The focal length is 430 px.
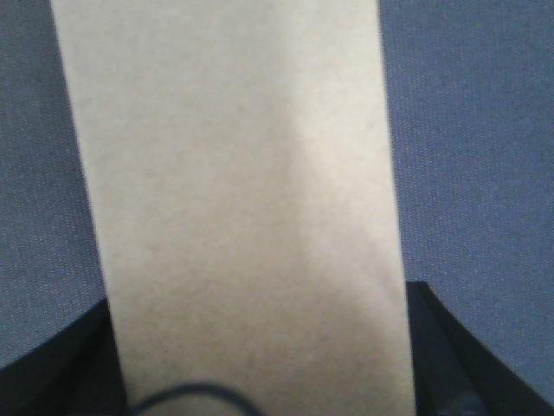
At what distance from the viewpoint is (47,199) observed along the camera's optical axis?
0.725 ft

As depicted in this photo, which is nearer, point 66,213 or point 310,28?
point 310,28

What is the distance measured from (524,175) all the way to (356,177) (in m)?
0.206

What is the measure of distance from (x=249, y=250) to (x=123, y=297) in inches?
0.91

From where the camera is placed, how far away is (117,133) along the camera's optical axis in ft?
0.236

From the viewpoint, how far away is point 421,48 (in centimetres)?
22.5

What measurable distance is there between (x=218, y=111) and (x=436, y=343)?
2.29 inches

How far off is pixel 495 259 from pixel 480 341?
4.8 cm

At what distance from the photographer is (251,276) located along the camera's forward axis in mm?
73

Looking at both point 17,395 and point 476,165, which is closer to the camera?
point 17,395

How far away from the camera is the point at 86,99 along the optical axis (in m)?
0.071

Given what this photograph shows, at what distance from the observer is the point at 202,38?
2.76 inches

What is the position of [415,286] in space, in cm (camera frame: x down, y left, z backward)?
(2.3, -3.4, -10.0)

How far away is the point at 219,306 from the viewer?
73 mm

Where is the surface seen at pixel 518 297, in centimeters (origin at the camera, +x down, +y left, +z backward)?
(6.2, -14.1, -24.6)

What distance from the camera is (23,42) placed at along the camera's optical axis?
21.1 cm

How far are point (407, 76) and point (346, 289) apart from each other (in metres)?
0.180

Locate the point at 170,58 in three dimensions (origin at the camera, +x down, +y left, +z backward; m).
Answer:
(-0.021, 0.016, -0.071)

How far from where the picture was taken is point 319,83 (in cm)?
7.2
